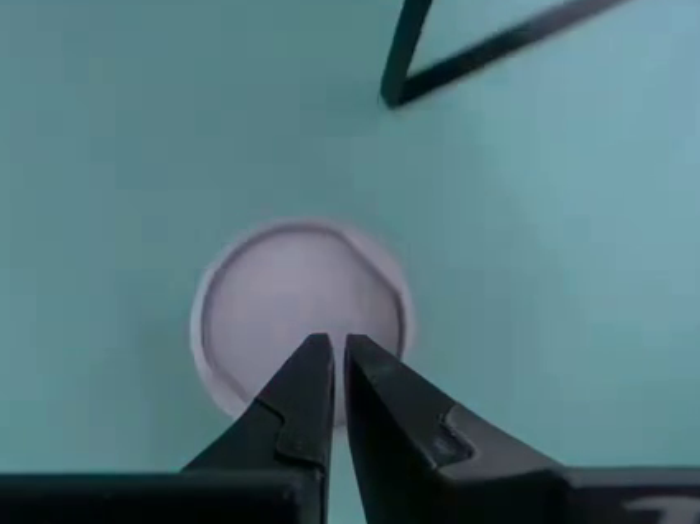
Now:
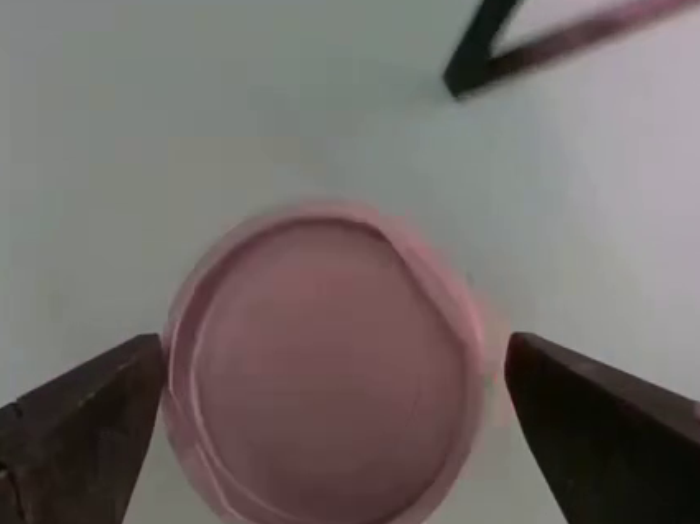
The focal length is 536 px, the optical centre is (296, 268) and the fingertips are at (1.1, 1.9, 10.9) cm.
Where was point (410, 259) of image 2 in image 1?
[358, 247]
